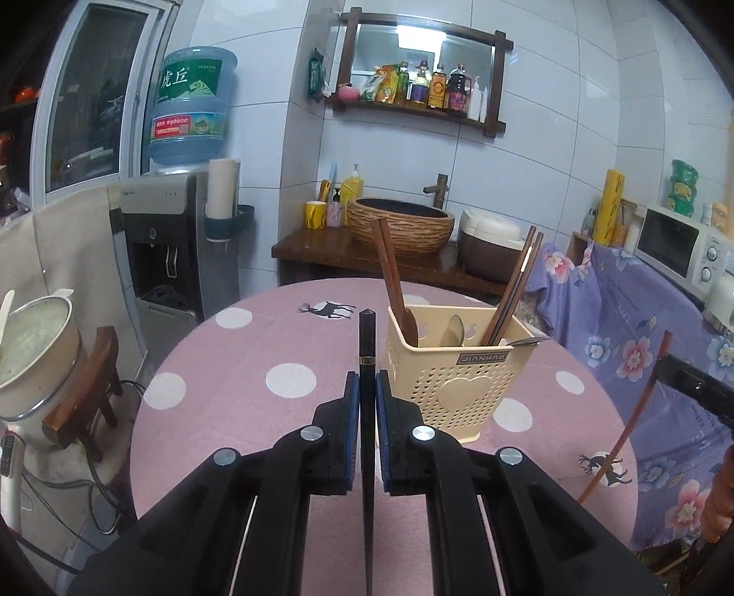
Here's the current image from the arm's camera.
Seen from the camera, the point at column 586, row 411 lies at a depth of 35 centimeters.
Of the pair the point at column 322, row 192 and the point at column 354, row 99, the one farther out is the point at column 322, row 192.
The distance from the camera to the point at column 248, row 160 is 79 centimeters.
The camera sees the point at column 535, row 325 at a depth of 83 centimeters.
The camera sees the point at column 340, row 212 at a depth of 110 centimeters.
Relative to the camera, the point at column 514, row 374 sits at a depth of 25 centimeters.
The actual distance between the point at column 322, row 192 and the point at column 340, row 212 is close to 15 centimeters.
